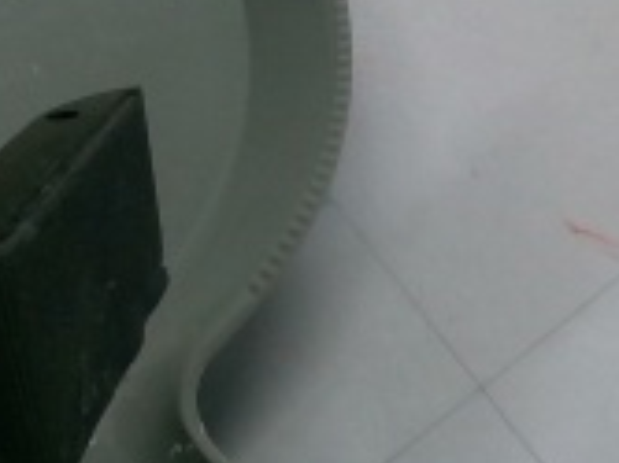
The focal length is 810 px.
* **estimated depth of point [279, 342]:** 158 mm
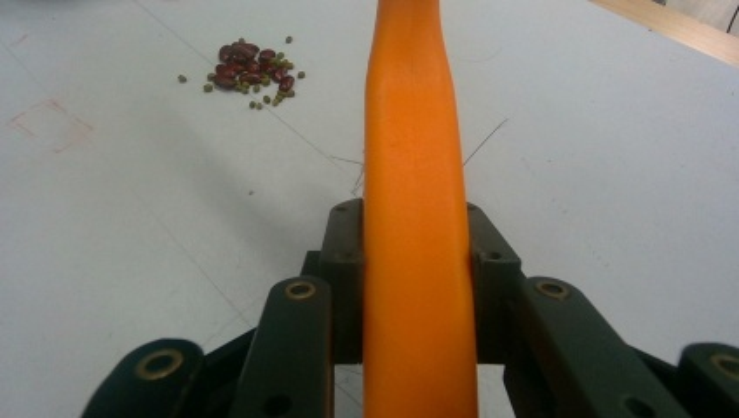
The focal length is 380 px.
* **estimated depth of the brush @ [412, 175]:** 88 mm
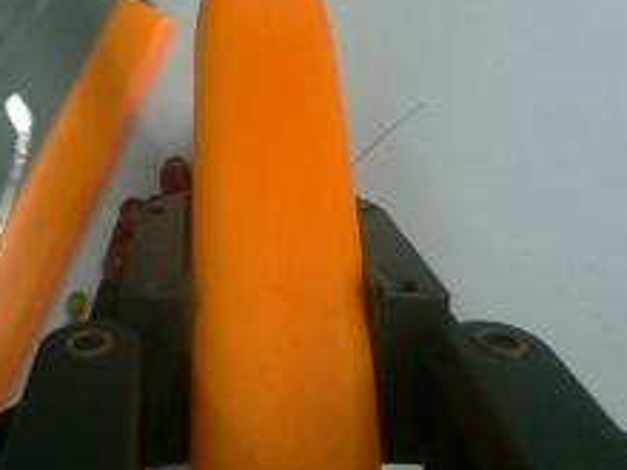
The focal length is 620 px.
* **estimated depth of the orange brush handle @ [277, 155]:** 90 mm
